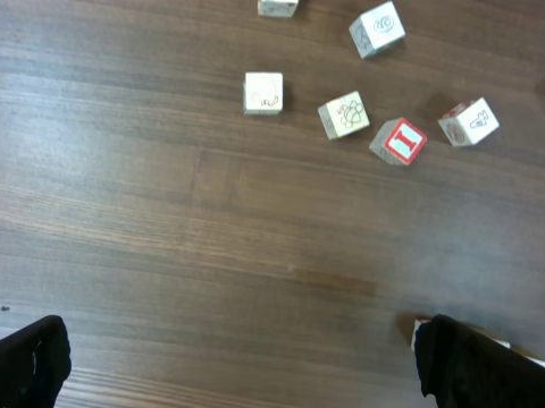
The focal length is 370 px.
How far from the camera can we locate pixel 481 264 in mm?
376

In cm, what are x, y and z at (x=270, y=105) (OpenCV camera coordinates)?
(-0.2, -8.1, 30.5)

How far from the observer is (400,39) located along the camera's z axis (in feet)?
1.135

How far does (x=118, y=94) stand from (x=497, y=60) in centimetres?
35.4

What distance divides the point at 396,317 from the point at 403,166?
0.487 feet

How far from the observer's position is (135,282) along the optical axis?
33.0 cm

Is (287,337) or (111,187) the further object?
(287,337)

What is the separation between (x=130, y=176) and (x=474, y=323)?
14.35 inches

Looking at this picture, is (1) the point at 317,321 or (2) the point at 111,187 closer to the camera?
(2) the point at 111,187

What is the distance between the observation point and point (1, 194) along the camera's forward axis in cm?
30.8

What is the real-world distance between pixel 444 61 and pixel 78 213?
0.364 m

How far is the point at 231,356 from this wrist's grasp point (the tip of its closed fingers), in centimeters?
27.9

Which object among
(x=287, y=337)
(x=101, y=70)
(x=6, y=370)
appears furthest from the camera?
(x=287, y=337)

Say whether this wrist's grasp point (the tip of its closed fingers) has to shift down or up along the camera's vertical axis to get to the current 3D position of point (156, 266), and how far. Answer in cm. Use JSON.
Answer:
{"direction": "down", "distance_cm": 2.4}

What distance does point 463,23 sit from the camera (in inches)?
13.88

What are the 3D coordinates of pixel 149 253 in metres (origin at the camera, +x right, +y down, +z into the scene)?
(-0.113, 0.045, 0.330)

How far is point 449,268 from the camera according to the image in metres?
0.371

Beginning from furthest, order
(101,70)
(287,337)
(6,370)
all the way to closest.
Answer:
(287,337)
(101,70)
(6,370)

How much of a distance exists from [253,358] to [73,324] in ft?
0.561

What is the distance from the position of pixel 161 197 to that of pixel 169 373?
0.548 feet

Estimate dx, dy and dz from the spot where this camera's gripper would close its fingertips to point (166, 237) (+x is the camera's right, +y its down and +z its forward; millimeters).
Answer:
(-90, -3, 236)

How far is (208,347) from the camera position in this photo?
0.345m

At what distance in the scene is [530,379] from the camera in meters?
0.065

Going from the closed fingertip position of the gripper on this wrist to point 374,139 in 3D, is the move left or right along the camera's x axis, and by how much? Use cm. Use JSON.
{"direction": "right", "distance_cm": 10.0}

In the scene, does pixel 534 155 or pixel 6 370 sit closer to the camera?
pixel 6 370

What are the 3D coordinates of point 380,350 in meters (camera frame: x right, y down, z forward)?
(0.106, 0.145, 0.369)

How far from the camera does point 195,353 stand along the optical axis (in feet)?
1.127
